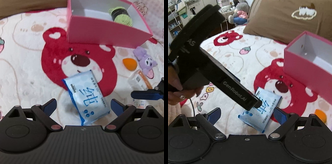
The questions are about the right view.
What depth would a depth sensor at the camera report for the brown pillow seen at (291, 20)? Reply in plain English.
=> Somewhere near 0.387 meters.
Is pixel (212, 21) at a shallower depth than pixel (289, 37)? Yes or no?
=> yes
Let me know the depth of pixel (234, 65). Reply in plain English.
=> 0.435 meters.
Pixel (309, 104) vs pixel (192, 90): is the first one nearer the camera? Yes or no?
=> no
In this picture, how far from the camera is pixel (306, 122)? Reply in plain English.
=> Pixel (306, 122) sits about 0.069 meters away.
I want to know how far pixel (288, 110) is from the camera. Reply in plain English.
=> About 0.255 meters.
